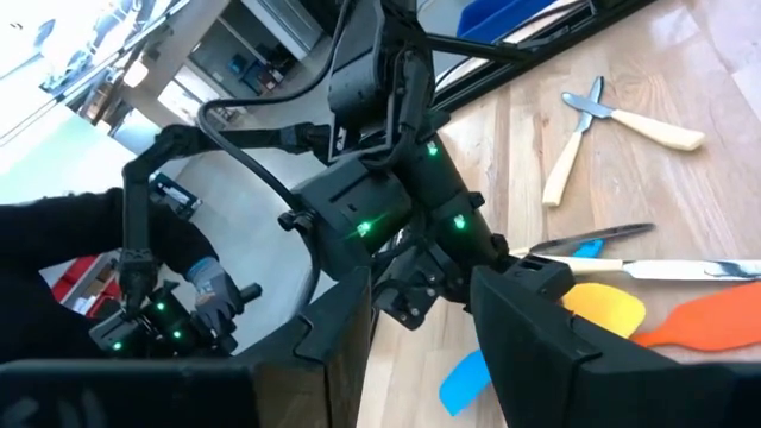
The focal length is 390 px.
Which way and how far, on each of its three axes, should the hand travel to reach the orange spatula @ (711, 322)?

22.5 centimeters right, 11.0 centimeters down and 13.4 centimeters forward

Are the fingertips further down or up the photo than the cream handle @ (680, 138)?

Down

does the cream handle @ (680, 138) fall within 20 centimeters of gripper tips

No

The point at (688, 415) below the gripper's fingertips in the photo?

Yes

